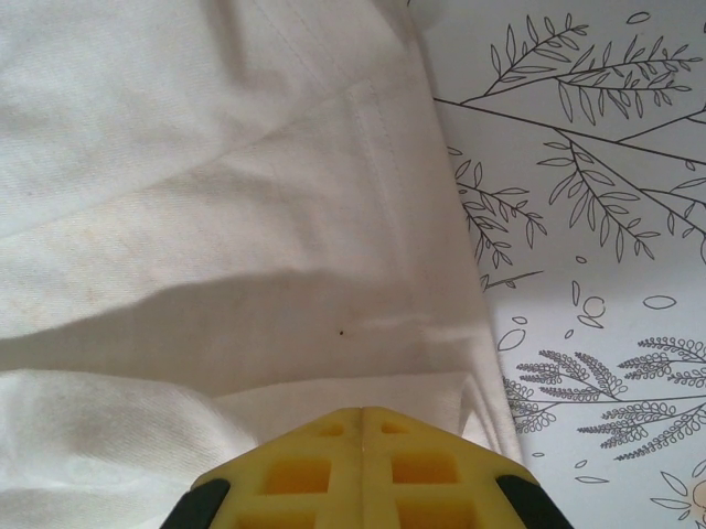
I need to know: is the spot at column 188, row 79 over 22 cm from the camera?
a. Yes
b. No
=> b
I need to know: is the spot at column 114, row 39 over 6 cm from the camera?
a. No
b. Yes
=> b
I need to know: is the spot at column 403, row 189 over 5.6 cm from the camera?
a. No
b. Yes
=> b
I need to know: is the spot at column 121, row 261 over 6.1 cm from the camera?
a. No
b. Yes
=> b
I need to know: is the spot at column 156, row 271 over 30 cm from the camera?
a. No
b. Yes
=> a
